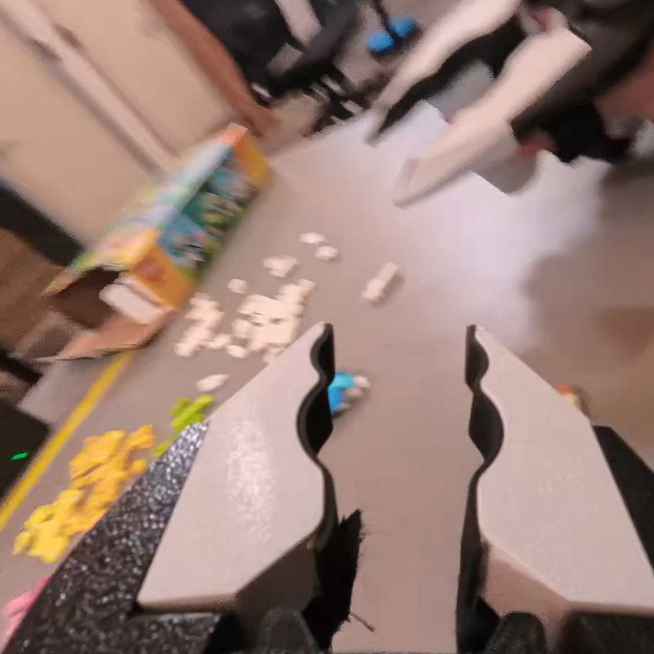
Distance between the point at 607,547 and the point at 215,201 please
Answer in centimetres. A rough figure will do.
Best guess: 58cm.
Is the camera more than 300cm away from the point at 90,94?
Yes
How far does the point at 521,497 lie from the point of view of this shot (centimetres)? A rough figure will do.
Around 7cm.
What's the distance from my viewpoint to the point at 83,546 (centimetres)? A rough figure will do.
Its depth is about 7cm.
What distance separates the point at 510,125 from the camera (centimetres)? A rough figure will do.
20cm, roughly.
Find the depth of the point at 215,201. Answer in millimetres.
It's roughly 584mm from the lens.
